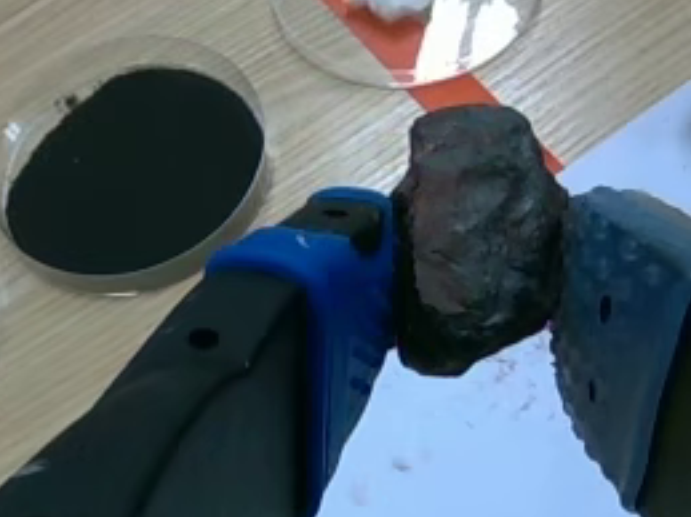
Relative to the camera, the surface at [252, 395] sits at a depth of 10.2 centimetres.
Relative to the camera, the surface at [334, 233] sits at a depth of 12.7 centimetres.
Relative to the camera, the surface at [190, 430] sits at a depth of 8.9 centimetres.
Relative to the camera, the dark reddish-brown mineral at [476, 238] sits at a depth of 12.7 centimetres.
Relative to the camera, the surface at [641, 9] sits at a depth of 33.4 centimetres.
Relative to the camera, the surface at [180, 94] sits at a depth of 33.6 centimetres.
